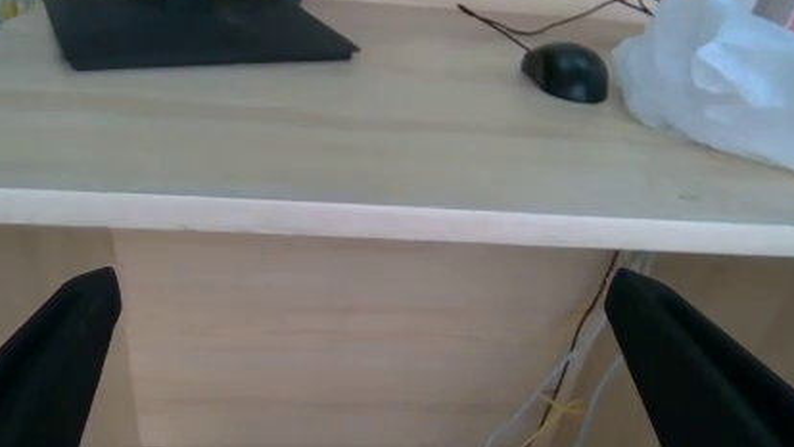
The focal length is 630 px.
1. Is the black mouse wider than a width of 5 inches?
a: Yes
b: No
b
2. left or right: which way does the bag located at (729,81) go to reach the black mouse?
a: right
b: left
b
